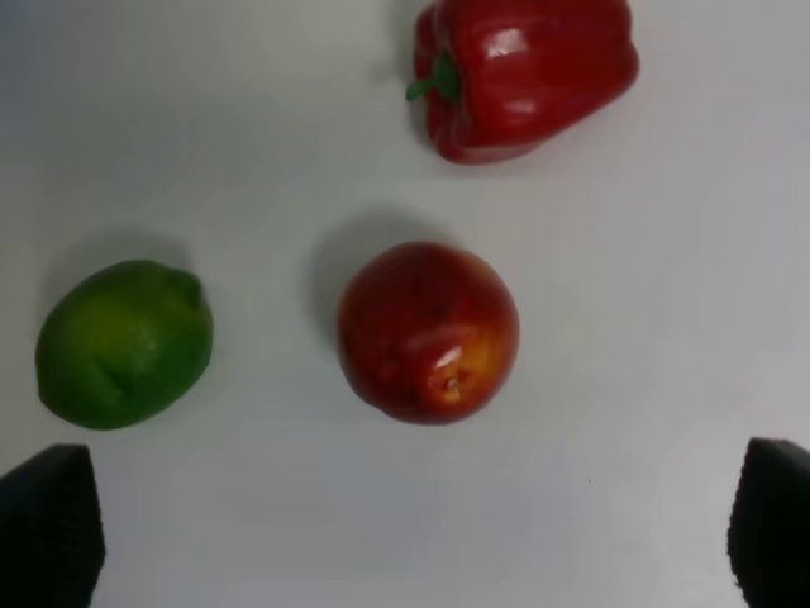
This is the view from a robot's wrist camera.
Please estimate the fingertips' distance from the apple. [centimeters] No need to be exact. Use a full sentence. Answer: From the end effector fingertips to the apple it is 17 centimeters.
Please estimate the fingertips' distance from the lime. [centimeters] No need to be exact. Use a full sentence. Answer: The Euclidean distance from the gripper fingertips to the lime is 22 centimeters.
I'm teleoperating. How do I nudge the gripper in its own frame to get to the red bell pepper? [centimeters] No need to be exact. Use a full sentence. Answer: The arm brings its fingertips to the red bell pepper by translating the gripper 4 centimeters right, 5 centimeters up and 20 centimeters forward.
